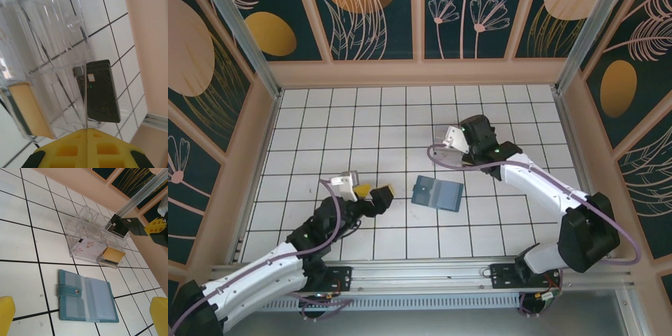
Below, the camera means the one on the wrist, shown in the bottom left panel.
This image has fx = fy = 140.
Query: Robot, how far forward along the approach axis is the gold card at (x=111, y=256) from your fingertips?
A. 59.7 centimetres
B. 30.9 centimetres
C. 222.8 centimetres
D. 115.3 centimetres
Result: B
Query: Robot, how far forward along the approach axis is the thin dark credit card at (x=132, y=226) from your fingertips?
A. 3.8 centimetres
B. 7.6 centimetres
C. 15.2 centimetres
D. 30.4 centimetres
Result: D
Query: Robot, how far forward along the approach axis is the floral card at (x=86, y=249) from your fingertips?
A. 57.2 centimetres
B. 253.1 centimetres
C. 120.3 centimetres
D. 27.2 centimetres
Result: D
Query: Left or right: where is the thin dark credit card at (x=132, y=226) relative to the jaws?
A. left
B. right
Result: B
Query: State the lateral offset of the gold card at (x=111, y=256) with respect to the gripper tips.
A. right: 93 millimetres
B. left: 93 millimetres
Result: A
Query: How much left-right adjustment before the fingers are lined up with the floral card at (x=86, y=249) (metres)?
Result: right: 0.012 metres
